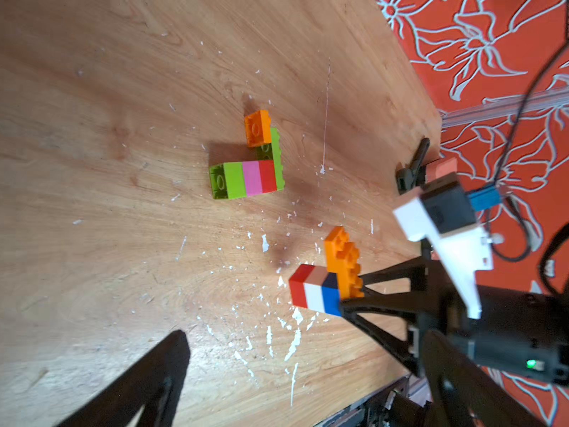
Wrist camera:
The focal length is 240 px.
To line the tool tip up with the orange lego brick at pixel (x=258, y=122), do you move up or down in the image?
1: down
2: up
2
What's the sideways correction so the jaws line up with the green brick at pixel (x=234, y=166)?
1: right by 6.4 cm
2: left by 6.4 cm
2
Estimate how far the orange lego brick at pixel (x=258, y=122) sits to the left or right of the gripper tips.
1: left by 4.8 cm
2: right by 4.8 cm
1
Should the gripper go up or down in the onboard camera view so it's aimed squarely at the green brick at pixel (x=234, y=166)?
1: up
2: down
1
Given the gripper's current pointing direction, how far ahead of the fingertips is the orange lego brick at pixel (x=258, y=122)?
1: 20.2 cm
2: 94.9 cm
3: 43.8 cm
1
